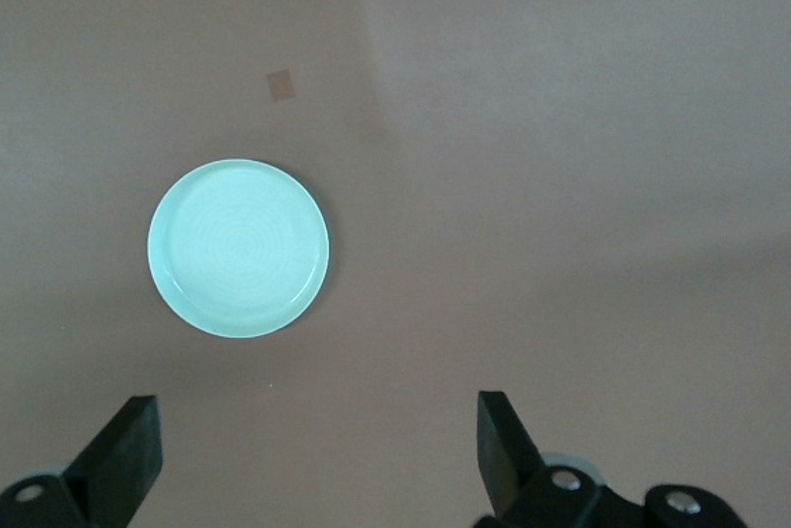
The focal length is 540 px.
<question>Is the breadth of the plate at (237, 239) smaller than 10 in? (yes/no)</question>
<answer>yes</answer>
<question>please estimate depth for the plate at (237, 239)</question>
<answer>566 mm</answer>
